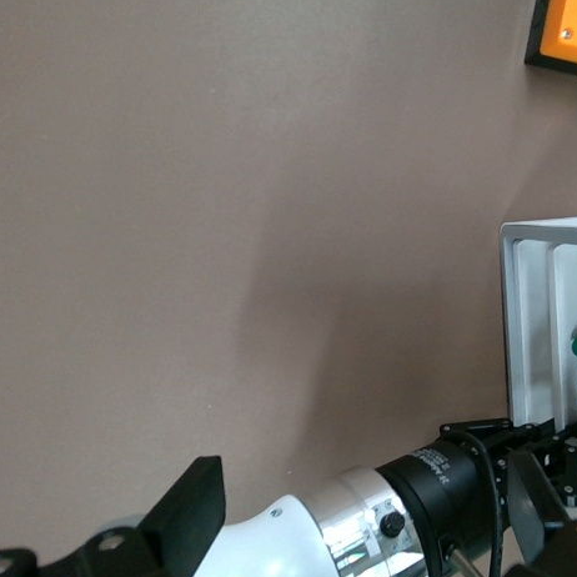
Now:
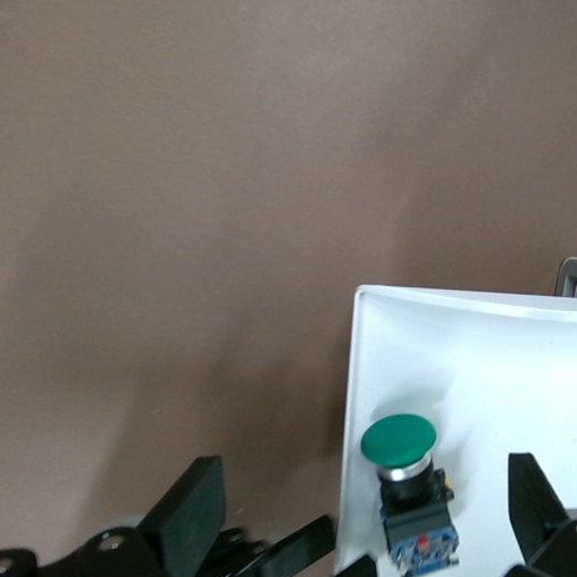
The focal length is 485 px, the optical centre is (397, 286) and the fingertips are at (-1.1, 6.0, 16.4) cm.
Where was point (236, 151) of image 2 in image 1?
[229, 197]
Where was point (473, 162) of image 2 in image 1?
[413, 166]
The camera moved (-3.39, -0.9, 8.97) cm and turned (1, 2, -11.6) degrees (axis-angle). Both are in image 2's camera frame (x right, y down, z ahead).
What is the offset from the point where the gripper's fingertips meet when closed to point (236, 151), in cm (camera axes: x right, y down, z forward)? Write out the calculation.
Same point in image 1: (229, 197)
Lens distortion: small
With the camera's turn undone = (229, 197) rotated by (-1, -2, 11.6) degrees = (231, 171)
Parallax in y = 171 - 151 = 20 px
Pixels from centre = 171 - 286 = -115 px
Depth = (focal length · move down - pixels from centre · move ahead) / parallax = (485 · (-0.9) - (-115) · 8.97) / 20 = (-436.5 - (-1031.55)) / 20 = 595.05 / 20 = 29.8 cm
Right of the camera = (x - centre x) · depth / focal length = (236 - 397) · 29.8 / 485 = -9.9 cm
Down from the camera = (y - centre y) · depth / focal length = (151 - 286) · 29.8 / 485 = -8.3 cm
Offset = (right, down, depth) - fingertips = (-9.9, -8.3, 29.8) - (-1.1, 6.0, 16.4) = (-8.8, -14.3, 13.4) cm
Would closing now pinch that exact spot? no
